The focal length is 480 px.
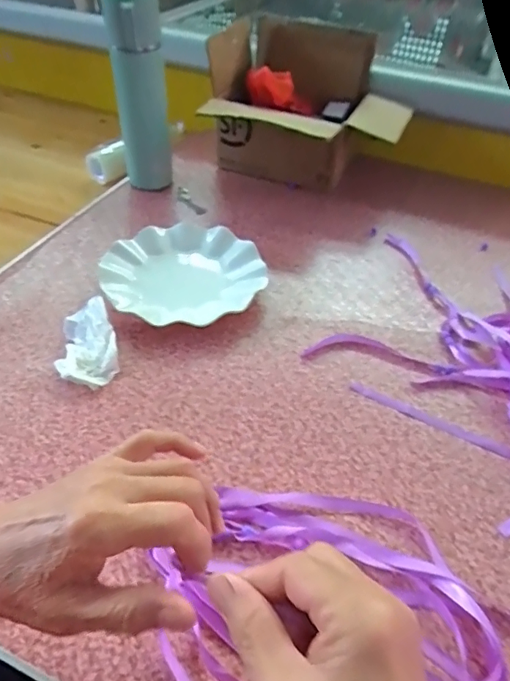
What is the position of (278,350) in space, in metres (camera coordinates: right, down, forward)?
(0.024, 0.010, 0.511)

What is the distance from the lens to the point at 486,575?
35.3 cm

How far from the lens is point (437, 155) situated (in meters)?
0.687

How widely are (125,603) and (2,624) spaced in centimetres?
15.3

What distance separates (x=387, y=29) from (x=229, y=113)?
4.842ft

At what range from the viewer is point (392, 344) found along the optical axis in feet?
1.720

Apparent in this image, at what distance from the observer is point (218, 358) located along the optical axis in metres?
0.497

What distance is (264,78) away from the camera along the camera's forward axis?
0.681 meters

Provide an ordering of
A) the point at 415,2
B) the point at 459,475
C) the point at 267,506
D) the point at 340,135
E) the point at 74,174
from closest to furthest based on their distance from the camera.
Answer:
the point at 267,506, the point at 459,475, the point at 340,135, the point at 74,174, the point at 415,2

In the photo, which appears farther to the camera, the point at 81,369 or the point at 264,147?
the point at 264,147

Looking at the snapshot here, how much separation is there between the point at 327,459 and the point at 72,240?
0.440m

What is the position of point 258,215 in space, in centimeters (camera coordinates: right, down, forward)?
(0.5, -17.8, 69.7)

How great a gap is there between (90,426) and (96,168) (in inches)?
20.01

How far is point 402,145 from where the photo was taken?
680 millimetres

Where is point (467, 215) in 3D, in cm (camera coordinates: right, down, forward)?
(29.8, -17.5, 68.7)

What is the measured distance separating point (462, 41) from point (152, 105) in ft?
5.105

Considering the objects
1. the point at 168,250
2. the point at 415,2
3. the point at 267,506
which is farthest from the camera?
the point at 415,2

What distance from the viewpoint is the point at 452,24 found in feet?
5.672

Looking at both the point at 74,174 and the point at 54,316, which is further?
the point at 74,174

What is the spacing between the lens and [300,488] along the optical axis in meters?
0.398

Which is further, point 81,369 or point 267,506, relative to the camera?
point 81,369

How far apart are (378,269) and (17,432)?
17.64 inches

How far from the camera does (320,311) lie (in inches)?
22.04
